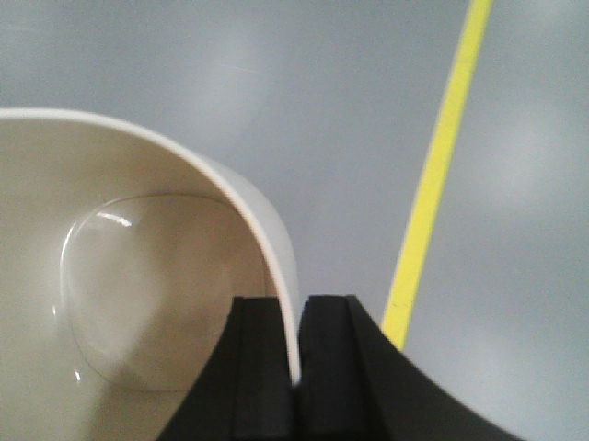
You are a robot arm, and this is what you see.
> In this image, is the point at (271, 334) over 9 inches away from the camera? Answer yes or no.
No.
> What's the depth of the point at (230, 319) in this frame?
10.3 centimeters.
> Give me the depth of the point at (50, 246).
18.0 centimeters.
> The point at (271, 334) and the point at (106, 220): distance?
11.6 centimeters.
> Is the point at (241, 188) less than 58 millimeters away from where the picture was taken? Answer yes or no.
No.
